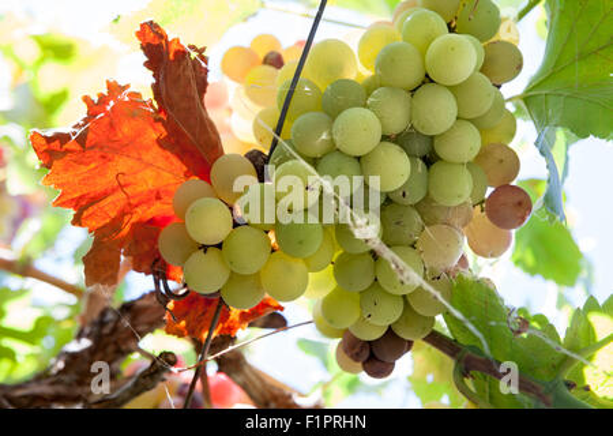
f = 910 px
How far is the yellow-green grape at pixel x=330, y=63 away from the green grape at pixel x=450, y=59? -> Around 4.4 cm.
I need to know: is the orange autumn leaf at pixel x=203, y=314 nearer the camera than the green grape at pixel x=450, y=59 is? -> No.
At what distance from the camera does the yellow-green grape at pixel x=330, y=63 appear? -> Around 31.0 cm.
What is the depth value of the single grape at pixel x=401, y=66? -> Around 29.4 cm.
